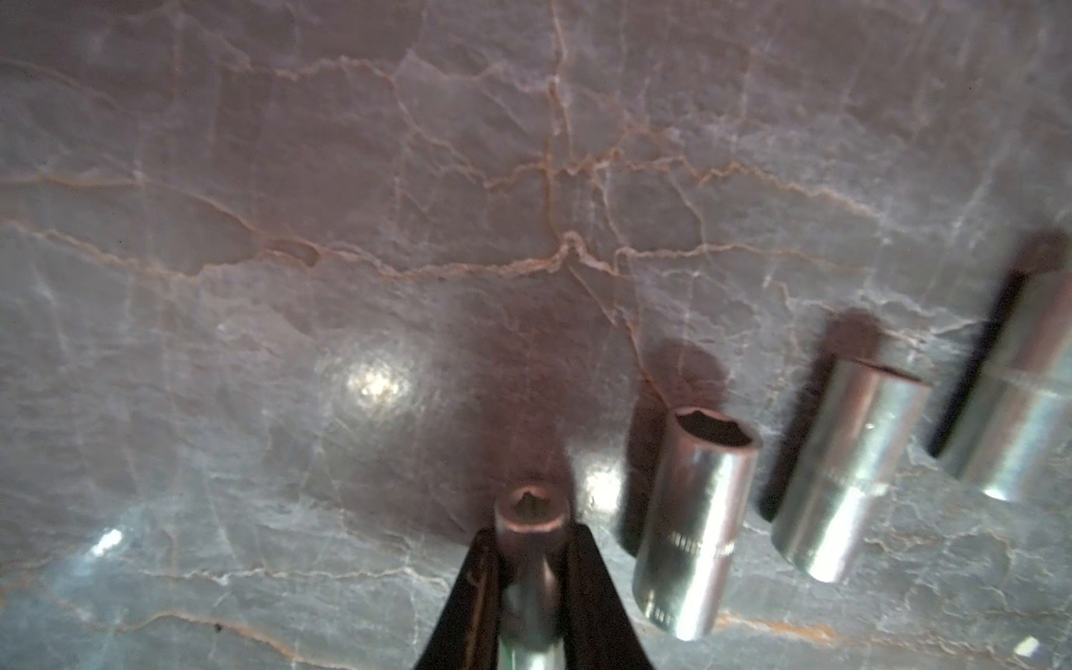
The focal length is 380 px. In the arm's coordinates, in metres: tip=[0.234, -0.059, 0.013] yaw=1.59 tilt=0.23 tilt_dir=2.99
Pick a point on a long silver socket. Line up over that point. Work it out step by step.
Long silver socket: pixel (698, 506)
Where the gripper would land: (532, 545)
Error right in the picture ≈ 0.034 m
Error up in the picture ≈ 0.019 m
Picture right, in the arm's axes = (cos(yaw), sin(yaw)) = (cos(1.59), sin(1.59)) = (-0.019, 1.000)
Picture up, in the arm's axes = (-sin(yaw), cos(yaw)) = (-1.000, -0.019)
Move = error right × picture right + error up × picture up = 0.034 × (-0.019, 1.000) + 0.019 × (-1.000, -0.019) = (-0.020, 0.034) m
New position = tip + move = (0.234, -0.059) + (-0.020, 0.034) = (0.214, -0.025) m
Length of the move = √((-0.020)² + 0.034²) = 0.039 m
Lined up before the move (within 0.02 m)? 0.039 ≥ 0.02, so no
